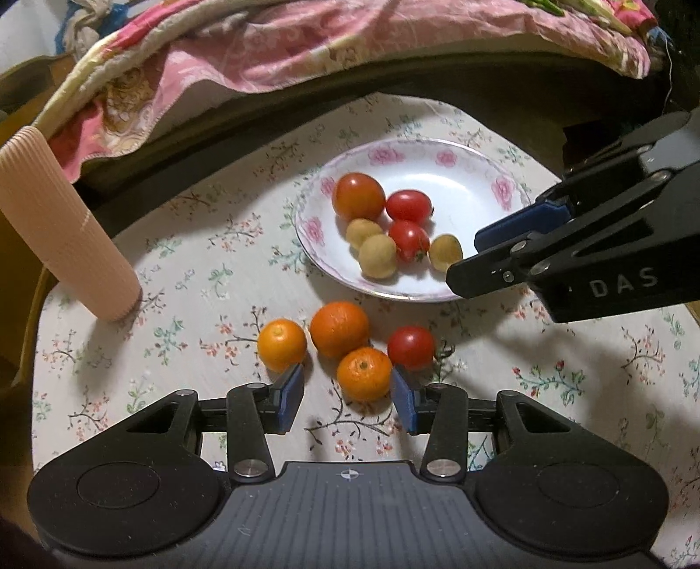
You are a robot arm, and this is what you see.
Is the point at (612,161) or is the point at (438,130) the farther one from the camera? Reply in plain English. The point at (438,130), I'd say.
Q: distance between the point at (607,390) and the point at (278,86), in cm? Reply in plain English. That's roughly 37.6cm.
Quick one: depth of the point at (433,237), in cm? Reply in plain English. Roughly 24.7cm from the viewpoint.
